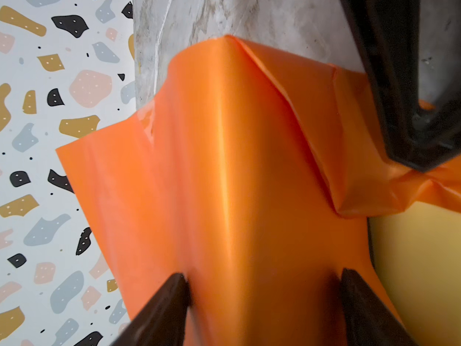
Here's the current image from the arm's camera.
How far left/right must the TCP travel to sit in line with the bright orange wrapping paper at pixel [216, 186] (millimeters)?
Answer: left: 13 mm
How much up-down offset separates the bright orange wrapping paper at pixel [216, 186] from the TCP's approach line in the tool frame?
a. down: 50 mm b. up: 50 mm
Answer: b.
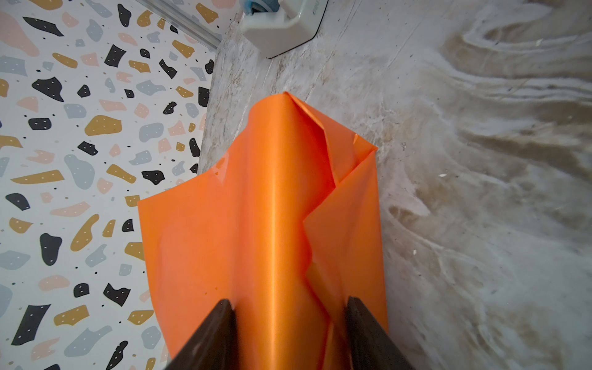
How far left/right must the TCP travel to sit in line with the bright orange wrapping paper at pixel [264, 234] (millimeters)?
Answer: left: 10 mm
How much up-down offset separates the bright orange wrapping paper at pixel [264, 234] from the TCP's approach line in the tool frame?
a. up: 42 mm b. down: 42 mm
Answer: a.
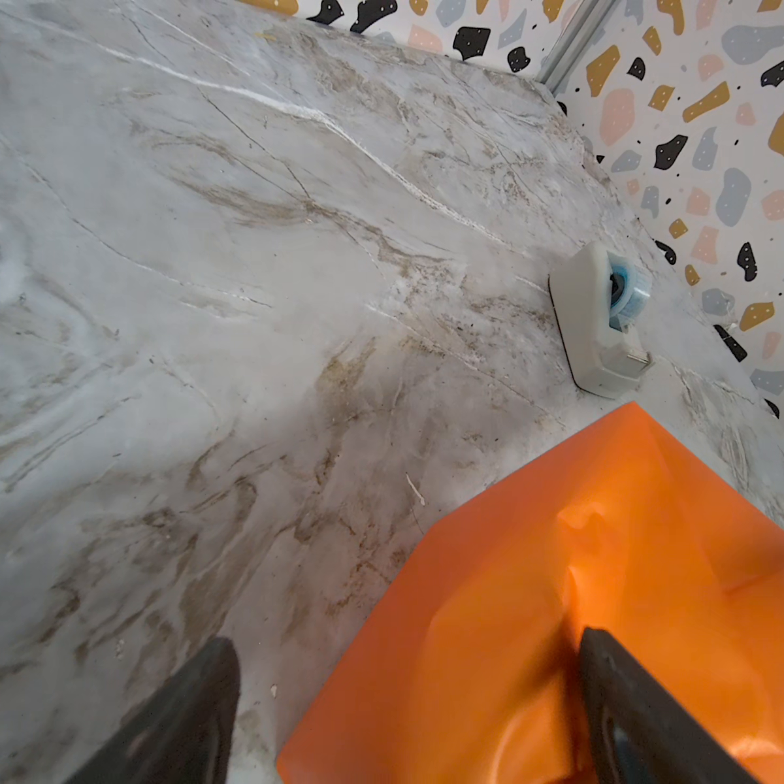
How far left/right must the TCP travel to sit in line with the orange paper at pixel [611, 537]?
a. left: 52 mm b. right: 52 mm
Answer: b.
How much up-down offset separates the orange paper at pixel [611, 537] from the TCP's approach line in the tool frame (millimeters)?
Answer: up: 9 mm
